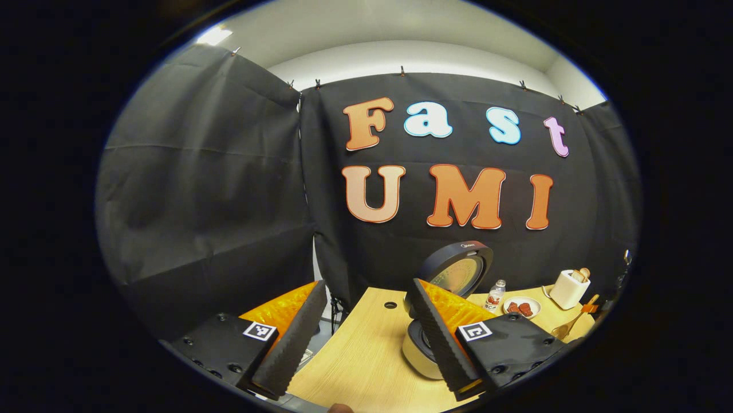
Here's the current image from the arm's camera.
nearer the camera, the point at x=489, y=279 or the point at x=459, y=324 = point at x=459, y=324
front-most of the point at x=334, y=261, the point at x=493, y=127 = point at x=493, y=127
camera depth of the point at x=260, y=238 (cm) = 64.8
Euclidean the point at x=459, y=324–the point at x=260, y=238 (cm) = 75.5
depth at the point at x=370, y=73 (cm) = 84.1
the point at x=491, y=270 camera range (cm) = 72.4
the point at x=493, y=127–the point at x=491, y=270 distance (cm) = 81.1
